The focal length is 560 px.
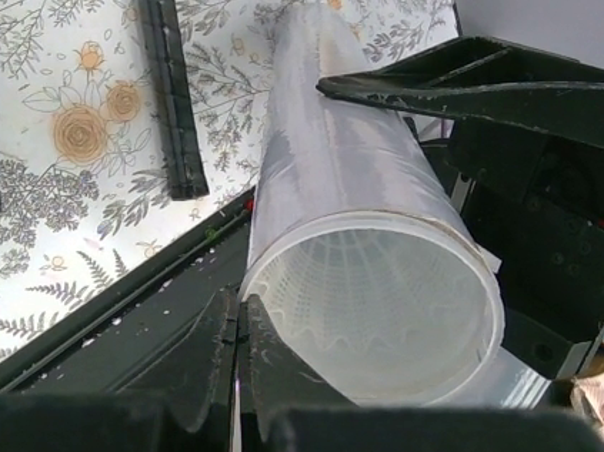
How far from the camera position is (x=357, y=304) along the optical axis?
0.175 metres

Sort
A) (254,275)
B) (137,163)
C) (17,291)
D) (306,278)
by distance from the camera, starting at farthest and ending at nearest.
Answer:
(137,163) > (17,291) > (306,278) > (254,275)

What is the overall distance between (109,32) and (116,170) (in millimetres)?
99

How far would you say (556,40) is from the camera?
70.1 centimetres

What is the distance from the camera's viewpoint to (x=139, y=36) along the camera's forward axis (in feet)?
1.320

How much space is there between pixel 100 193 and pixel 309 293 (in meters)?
0.269

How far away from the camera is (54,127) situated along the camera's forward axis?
1.195 feet

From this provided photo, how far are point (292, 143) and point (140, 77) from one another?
0.832 feet

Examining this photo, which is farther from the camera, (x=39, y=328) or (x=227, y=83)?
(x=227, y=83)

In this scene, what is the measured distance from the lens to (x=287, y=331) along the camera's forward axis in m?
0.163

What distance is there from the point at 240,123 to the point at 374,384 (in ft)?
1.146

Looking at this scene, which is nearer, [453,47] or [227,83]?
[453,47]

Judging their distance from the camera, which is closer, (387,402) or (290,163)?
(387,402)

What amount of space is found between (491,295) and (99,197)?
31.5 centimetres

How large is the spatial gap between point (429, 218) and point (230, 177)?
35.0 centimetres

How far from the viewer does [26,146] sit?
1.155 feet

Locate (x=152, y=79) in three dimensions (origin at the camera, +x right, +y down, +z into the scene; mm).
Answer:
(-114, -111, 412)

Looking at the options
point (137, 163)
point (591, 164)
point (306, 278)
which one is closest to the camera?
point (306, 278)

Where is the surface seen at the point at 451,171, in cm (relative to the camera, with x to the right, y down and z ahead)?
(7.5, -2.7, 28.9)

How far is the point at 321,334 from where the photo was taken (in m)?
0.169

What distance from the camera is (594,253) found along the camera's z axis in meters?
0.220

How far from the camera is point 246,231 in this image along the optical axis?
490 mm

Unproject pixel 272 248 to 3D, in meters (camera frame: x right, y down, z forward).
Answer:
(-0.008, 0.006, 0.138)
